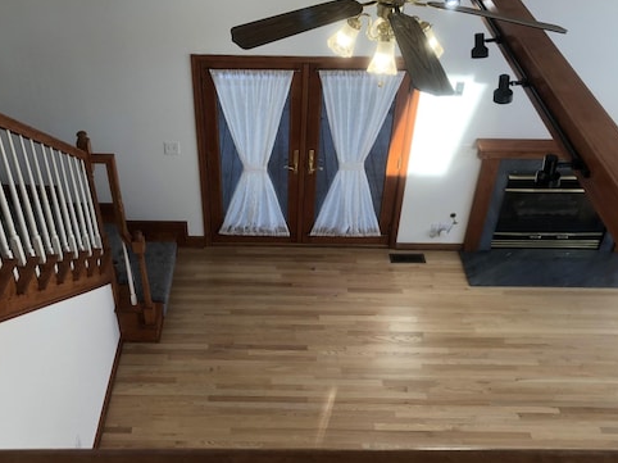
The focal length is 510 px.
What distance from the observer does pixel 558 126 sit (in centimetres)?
245

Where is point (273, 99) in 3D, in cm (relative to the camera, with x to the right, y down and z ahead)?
(-32, -119, 456)

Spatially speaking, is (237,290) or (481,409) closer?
(481,409)

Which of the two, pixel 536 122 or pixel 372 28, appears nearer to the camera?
pixel 372 28

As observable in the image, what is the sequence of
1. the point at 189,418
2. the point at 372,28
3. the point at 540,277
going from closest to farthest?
the point at 372,28 < the point at 189,418 < the point at 540,277

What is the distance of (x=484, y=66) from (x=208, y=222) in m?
2.95

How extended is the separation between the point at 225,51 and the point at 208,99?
1.56 feet

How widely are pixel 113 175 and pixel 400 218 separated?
2957mm

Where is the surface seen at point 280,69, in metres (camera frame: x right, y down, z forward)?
(-0.25, -1.41, 4.41)

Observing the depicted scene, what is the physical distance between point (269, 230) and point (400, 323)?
1652mm

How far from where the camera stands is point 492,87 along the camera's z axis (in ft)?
14.8

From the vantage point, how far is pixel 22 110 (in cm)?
435

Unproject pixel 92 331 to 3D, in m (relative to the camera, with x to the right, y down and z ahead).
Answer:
(-1.51, 0.70, 3.53)

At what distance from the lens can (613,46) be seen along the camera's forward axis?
4.33 meters

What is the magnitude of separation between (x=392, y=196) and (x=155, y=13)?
2781 millimetres

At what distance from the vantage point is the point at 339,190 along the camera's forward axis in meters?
5.17

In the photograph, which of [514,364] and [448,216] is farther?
[448,216]

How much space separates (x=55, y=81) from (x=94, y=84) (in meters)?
0.32

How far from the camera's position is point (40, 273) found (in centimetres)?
264

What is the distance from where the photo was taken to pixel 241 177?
5012 mm

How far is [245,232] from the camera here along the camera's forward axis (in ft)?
17.6

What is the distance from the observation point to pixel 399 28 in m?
1.57

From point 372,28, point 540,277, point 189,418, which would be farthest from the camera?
point 540,277
